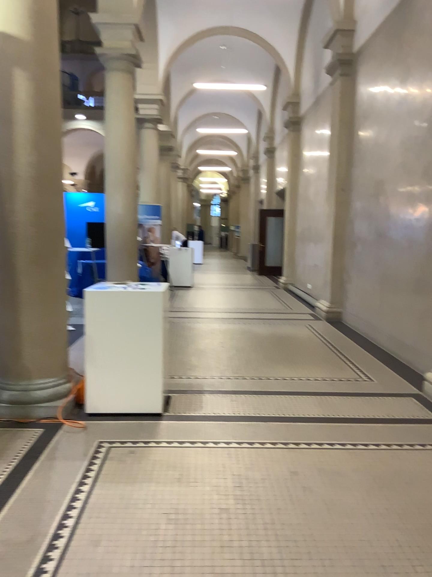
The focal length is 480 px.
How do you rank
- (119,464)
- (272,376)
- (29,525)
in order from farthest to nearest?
(272,376) > (119,464) > (29,525)

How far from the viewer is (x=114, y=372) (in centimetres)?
371

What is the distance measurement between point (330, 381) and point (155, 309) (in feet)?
6.59

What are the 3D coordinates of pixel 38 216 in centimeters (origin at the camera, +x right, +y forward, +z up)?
(-134, 362, 50)

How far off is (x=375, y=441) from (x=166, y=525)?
1659 mm

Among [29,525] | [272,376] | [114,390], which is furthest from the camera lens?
[272,376]

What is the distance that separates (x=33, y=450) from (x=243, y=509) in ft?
4.79

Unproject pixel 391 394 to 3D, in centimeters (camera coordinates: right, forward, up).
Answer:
(159, 431, -101)

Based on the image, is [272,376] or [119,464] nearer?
[119,464]

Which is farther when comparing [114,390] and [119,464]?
[114,390]

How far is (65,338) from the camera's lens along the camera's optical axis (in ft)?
12.9

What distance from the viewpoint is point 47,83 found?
3.57m

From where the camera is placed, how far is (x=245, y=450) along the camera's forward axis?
319 centimetres

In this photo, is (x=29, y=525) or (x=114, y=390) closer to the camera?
(x=29, y=525)

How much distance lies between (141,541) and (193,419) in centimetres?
148

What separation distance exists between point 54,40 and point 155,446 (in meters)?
3.06

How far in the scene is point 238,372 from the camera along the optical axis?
4.86 meters

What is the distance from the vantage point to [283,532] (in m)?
2.33

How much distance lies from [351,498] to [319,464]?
0.39m

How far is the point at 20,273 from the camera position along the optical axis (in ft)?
11.8

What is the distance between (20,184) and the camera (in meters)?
3.53

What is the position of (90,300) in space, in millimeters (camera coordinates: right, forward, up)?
(-962, 3670, -135)

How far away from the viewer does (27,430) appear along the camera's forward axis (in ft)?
11.2
